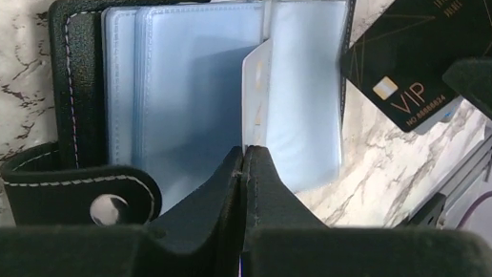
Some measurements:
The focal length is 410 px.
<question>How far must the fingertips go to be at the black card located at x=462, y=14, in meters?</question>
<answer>The black card located at x=462, y=14 is 0.114 m away.</answer>
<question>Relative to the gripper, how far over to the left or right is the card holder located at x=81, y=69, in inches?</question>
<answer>Should be 1.8 in left.</answer>
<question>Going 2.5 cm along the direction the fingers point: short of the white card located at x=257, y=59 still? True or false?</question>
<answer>True.</answer>
